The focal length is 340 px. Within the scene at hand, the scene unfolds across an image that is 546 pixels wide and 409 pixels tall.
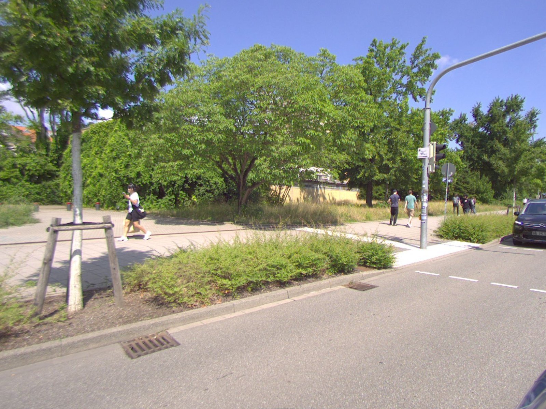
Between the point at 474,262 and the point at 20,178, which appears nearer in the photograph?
the point at 474,262

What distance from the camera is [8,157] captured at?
35176 millimetres

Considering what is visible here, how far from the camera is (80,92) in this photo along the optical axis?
12.9 feet

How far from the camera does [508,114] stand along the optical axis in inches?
2252

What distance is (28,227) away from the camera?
1185cm

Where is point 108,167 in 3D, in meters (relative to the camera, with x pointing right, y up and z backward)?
(-9.96, 2.15, -20.97)

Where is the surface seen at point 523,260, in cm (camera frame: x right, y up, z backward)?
(633, -136, -835)

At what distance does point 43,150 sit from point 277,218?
1015 inches

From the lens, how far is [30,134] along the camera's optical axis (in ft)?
104

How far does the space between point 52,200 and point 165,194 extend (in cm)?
1555

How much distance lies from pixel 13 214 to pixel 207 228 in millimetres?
7241

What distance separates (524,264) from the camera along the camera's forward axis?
25.9ft

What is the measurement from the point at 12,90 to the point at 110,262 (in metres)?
4.00

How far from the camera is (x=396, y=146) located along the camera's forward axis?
24.5 m

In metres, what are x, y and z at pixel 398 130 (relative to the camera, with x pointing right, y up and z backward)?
(9.30, 5.30, -24.64)

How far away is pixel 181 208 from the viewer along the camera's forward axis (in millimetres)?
19455

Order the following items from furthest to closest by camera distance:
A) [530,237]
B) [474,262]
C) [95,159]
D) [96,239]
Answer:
[95,159]
[530,237]
[96,239]
[474,262]

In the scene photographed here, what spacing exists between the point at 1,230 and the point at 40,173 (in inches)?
888

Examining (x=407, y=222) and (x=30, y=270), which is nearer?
(x=30, y=270)

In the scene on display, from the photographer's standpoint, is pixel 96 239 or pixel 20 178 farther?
pixel 20 178

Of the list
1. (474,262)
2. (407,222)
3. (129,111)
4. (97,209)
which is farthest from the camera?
(97,209)

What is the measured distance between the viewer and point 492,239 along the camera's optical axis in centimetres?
1229

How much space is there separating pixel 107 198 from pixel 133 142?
8140 mm
